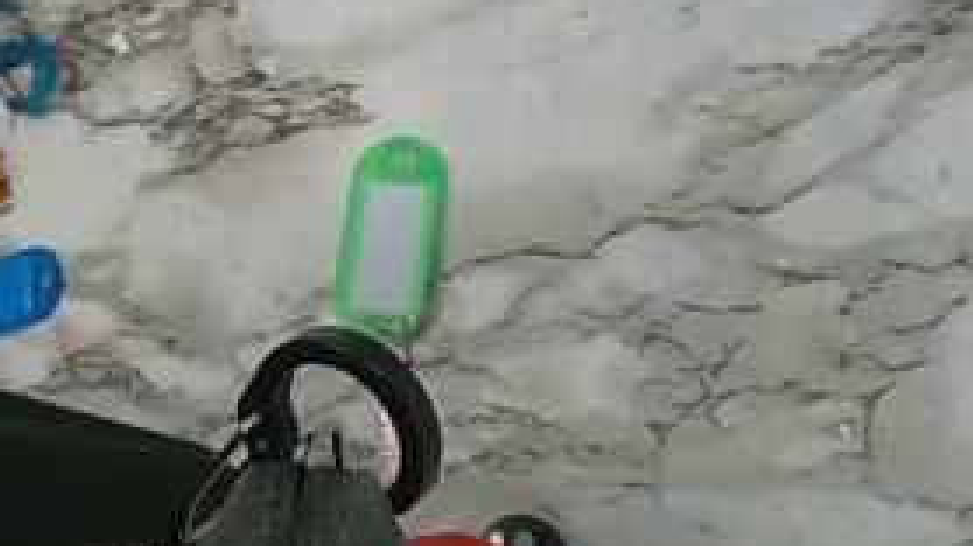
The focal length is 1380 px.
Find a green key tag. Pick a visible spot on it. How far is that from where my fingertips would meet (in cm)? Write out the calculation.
Where the fingertips would meet: pixel (307, 491), depth ≈ 14.9 cm
Green key tag: pixel (400, 190), depth ≈ 31.8 cm
Ahead = object depth - fingertip depth = 31.8 - 14.9 = 16.9 cm
Right of the fingertips ≈ 1.4 cm
Down from the fingertips ≈ -4.8 cm
Distance = √(ahead² + right² + down²) = √(16.9² + 1.4² + (-4.8)²) = 17.6 cm
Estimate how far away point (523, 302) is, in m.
0.301
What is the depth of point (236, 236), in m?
0.349
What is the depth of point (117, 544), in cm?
18.9
